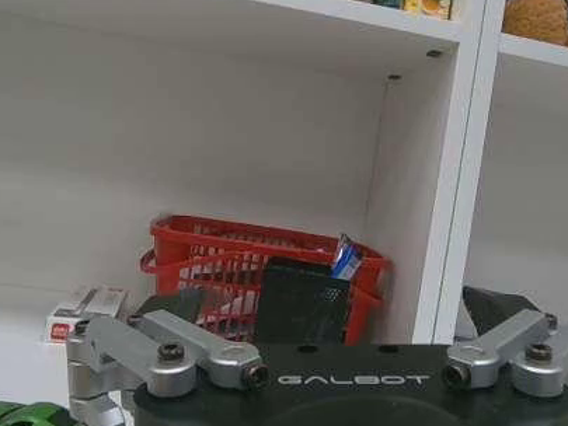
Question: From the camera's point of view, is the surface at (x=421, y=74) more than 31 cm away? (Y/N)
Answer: Y.

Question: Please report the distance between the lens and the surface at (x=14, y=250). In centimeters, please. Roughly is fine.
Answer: 69 cm.

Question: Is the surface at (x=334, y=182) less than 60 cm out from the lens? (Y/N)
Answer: N.

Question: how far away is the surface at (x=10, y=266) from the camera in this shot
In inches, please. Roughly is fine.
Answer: 27 in.

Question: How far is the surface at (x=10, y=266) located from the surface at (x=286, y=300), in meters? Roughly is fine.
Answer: 0.41 m.

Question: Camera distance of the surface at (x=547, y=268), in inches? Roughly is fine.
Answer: 30 in.

